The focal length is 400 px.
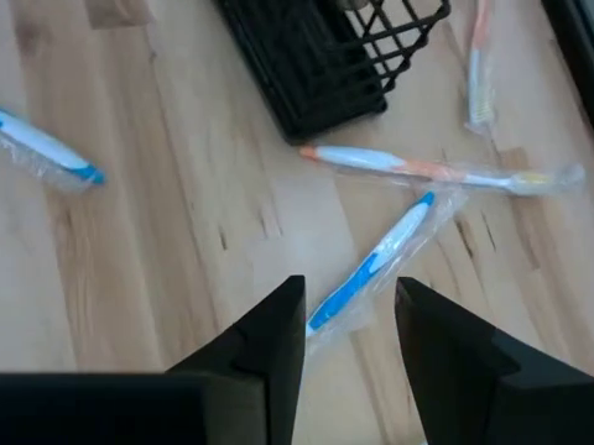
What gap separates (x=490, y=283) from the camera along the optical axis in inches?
10.67

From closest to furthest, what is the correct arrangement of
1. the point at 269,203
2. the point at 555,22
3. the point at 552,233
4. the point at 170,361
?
1. the point at 170,361
2. the point at 269,203
3. the point at 552,233
4. the point at 555,22

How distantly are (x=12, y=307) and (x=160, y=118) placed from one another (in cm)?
13.8

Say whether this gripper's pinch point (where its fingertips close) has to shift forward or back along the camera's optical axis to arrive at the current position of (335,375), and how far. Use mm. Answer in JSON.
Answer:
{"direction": "forward", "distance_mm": 135}

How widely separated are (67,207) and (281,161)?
13.2 centimetres

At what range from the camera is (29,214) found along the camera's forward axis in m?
0.238

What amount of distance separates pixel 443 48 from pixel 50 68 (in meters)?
0.277

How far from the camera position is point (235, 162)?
263 mm

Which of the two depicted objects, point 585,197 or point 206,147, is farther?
point 585,197

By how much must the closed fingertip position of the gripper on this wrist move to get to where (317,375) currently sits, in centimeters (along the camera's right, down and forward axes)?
(-0.3, 7.4, 13.3)

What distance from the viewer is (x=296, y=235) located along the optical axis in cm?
25.8

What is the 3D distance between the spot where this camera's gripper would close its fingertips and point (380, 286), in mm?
157

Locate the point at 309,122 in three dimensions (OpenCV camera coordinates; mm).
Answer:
(9, -64, 259)

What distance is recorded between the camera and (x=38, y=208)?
24.0cm

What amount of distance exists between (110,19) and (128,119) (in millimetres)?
73

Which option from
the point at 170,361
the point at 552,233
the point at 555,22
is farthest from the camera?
the point at 555,22

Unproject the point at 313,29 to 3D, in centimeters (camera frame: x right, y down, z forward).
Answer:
(1.1, -13.0, 26.9)

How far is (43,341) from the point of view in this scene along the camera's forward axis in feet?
0.740

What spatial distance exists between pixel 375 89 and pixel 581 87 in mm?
182

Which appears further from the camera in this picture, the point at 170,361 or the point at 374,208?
the point at 374,208

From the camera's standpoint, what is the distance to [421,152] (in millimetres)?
285

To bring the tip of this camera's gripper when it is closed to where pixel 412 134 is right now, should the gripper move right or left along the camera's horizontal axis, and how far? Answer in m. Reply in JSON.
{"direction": "right", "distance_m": 0.069}

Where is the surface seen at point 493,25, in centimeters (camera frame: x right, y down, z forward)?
(16.0, -16.1, 31.8)

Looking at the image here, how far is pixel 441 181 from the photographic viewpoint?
0.277 metres

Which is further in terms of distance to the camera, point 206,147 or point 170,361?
point 206,147

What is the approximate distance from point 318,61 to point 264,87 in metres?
0.040

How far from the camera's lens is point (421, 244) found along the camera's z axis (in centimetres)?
26.9
